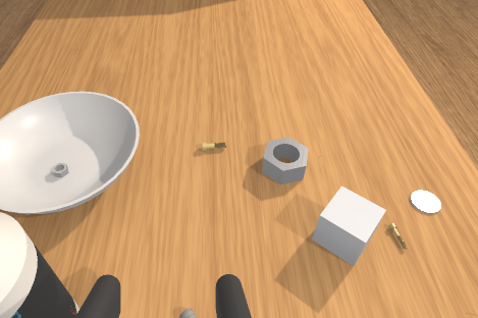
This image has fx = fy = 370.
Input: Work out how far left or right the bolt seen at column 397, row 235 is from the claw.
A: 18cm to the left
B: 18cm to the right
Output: B
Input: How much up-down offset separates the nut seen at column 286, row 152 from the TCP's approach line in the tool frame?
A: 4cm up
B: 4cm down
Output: A
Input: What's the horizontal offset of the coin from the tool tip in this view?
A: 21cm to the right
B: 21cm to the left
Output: A
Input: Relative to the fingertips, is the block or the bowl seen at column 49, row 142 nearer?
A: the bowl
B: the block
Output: B
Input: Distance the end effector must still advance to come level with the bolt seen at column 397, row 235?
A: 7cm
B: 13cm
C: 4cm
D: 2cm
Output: B
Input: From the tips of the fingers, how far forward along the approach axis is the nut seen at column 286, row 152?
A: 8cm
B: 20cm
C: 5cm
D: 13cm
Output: B
